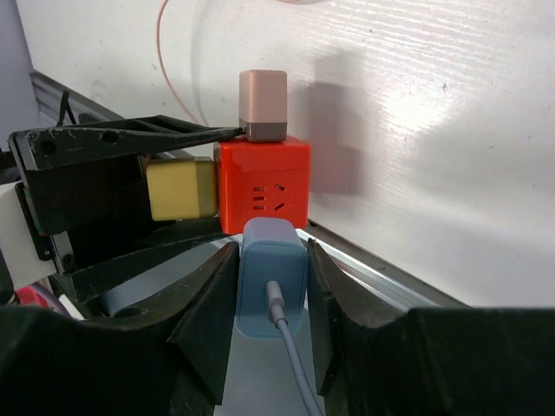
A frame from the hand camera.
Q: What's the front-to-back distance from the light-blue plug at x=270, y=261 to the pink adapter at x=262, y=104, relative to the camera? In inches, please. Round it.
A: It's 3 inches farther away.
Q: does the spot at pixel x=433, y=136 sit further than 20 inches away from the lens
Reply YES or NO.
A: NO
Q: What depth does the camera see the spot at pixel x=361, y=239 at? In inches, please. Round it.
A: Its depth is about 11 inches.
